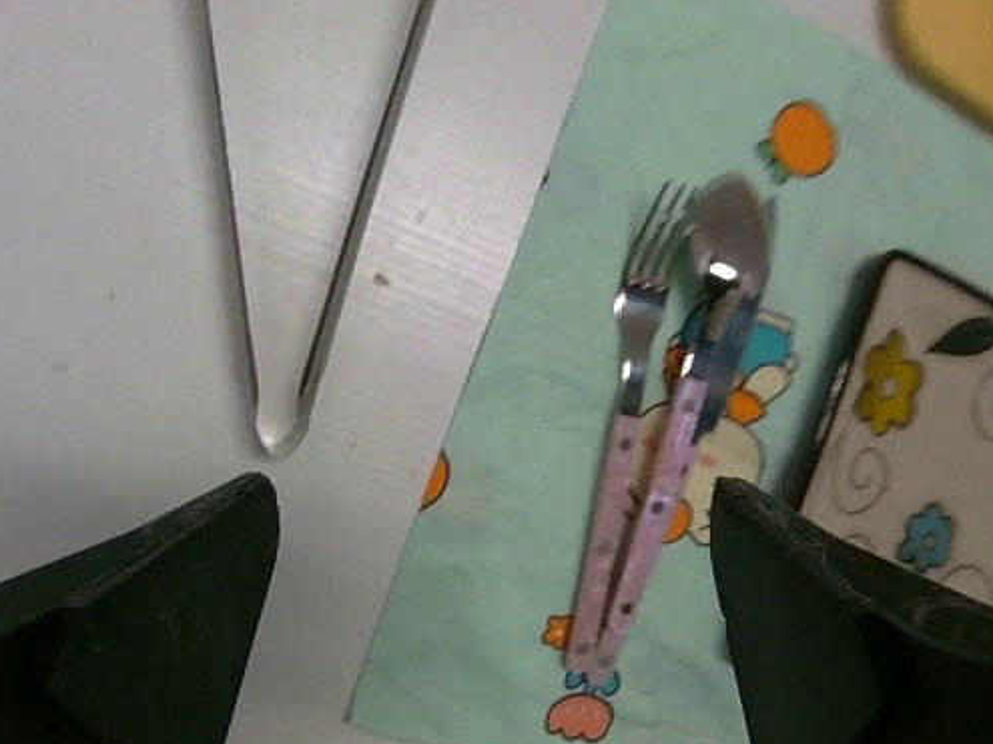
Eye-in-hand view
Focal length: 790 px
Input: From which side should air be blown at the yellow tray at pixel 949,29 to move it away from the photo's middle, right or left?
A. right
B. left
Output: B. left
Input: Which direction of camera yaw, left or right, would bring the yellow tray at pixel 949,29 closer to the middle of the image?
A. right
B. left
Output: A. right
